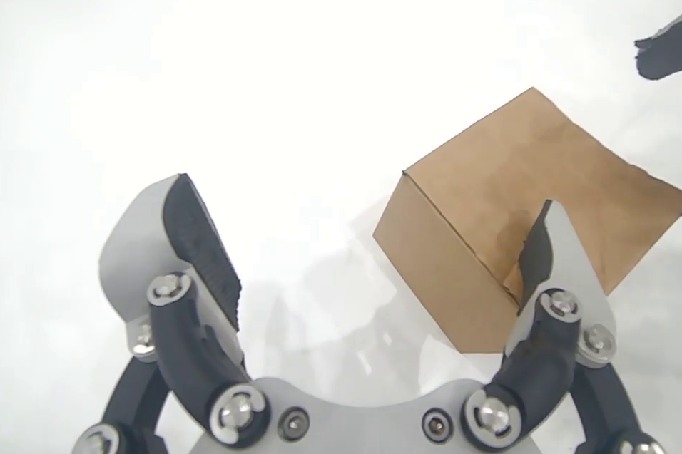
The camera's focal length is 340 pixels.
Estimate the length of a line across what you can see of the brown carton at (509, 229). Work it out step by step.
Real span ≈ 10.9 cm
Endpoints: (418, 299), (611, 152)
Span in the image = √((611 - 418)² + (299 - 152)²) = 243 px
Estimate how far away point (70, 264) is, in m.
0.166
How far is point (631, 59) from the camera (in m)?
0.305
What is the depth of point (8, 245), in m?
0.165
